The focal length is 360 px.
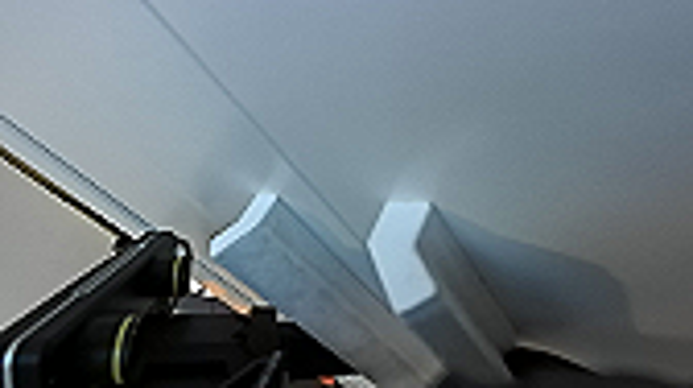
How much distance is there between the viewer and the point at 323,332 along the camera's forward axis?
0.502 feet

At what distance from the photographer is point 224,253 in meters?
0.126

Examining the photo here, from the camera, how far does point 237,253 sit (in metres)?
0.127

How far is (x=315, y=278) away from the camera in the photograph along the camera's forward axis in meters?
0.142

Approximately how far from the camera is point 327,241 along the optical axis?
139mm
